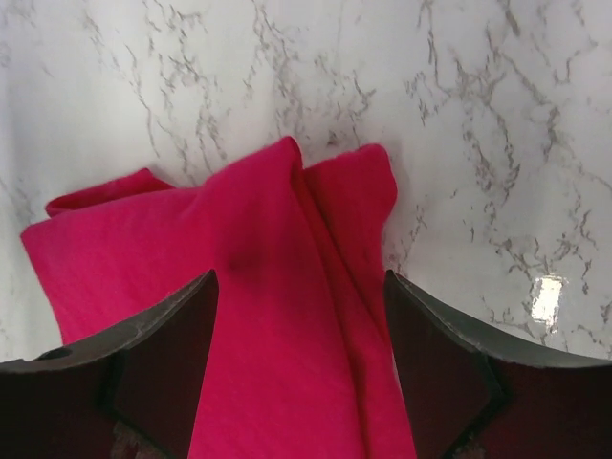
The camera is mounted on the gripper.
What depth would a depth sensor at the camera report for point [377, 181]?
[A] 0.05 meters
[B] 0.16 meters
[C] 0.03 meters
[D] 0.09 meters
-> [B]
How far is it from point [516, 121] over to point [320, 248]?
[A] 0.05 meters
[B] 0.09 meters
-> [B]
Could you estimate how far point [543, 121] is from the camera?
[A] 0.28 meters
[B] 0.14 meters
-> [B]
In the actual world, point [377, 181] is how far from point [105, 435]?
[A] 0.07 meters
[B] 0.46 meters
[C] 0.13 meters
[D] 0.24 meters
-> [C]
